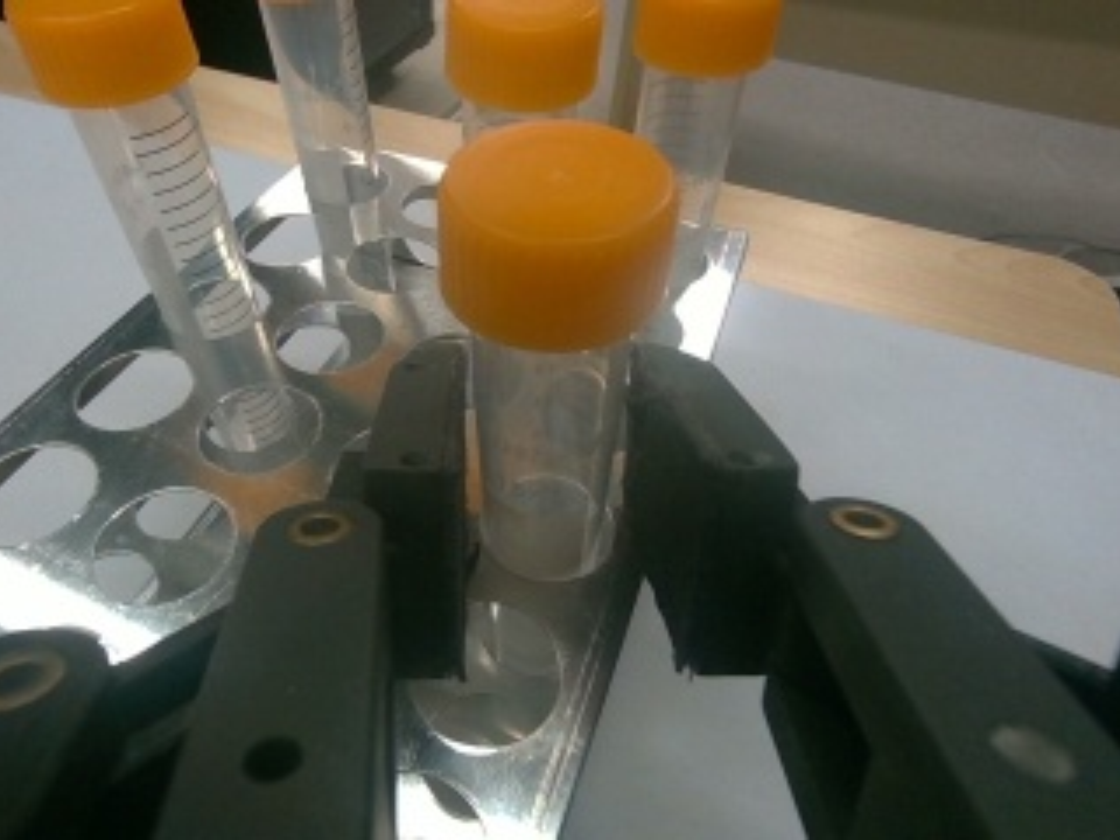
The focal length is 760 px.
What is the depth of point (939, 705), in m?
0.05
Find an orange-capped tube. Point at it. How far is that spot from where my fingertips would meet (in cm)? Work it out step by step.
Where the fingertips would meet: at (553, 464), depth ≈ 11.2 cm
Orange-capped tube: at (523, 43), depth ≈ 9.5 cm
Ahead = object depth − fingertip depth = 9.5 − 11.2 = -1.7 cm
Right of the fingertips ≈ -0.5 cm
Down from the fingertips ≈ -5.4 cm
Straight-line distance = √(ahead² + right² + down²) = √((-1.7)² + (-0.5)² + (-5.4)²) = 5.7 cm
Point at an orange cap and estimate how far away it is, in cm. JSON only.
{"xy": [110, 47], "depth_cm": 9.2}
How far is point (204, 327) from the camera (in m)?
0.12
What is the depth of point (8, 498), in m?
0.20
